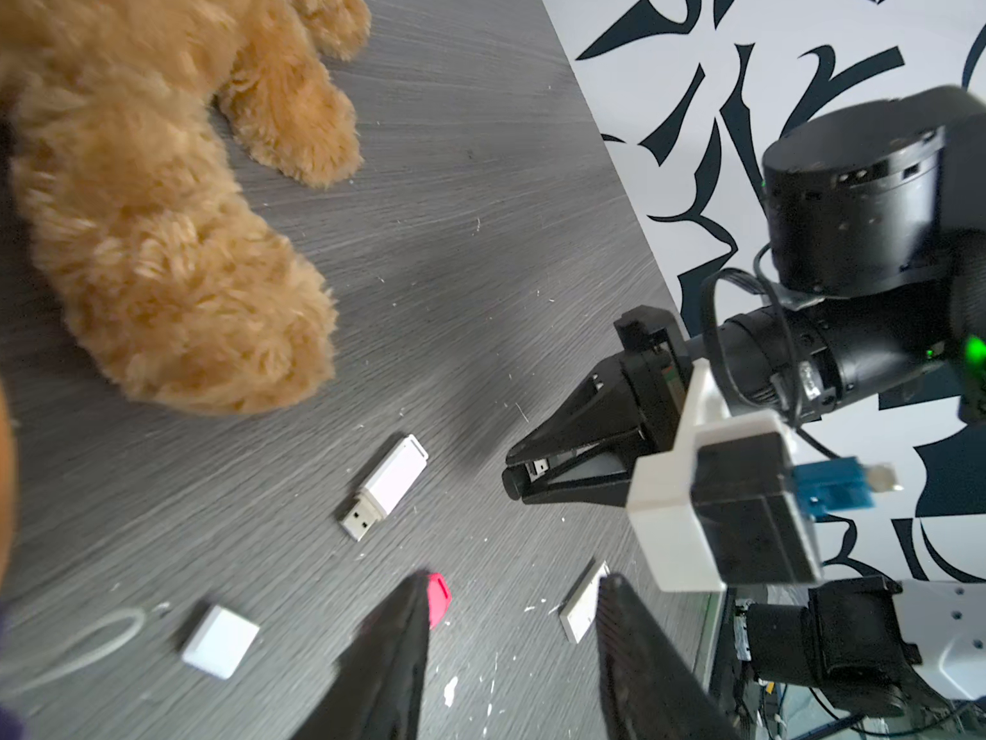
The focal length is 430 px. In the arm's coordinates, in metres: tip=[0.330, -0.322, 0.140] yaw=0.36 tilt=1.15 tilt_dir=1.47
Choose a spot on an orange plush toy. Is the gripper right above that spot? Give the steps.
Orange plush toy: at (197, 305)
Spot straight below the gripper: (288, 604)
Offset right in the picture ~ -0.068 m
Offset up in the picture ~ 0.067 m
Picture right, in the arm's axes = (cos(yaw), sin(yaw)) = (cos(0.36), sin(0.36)) = (0.936, 0.352)
Picture up, in the arm's axes = (-sin(yaw), cos(yaw)) = (-0.352, 0.936)
Move = offset right * picture right + offset up * picture up = -0.068 * (0.936, 0.352) + 0.067 * (-0.352, 0.936) = (-0.087, 0.039) m
New position = tip + move = (0.330, -0.322) + (-0.087, 0.039) = (0.243, -0.283) m
Length of the move = sqrt((-0.087)**2 + 0.039**2) = 0.095 m
Lined up (within 0.02 m)? 0.095 >= 0.02, so no
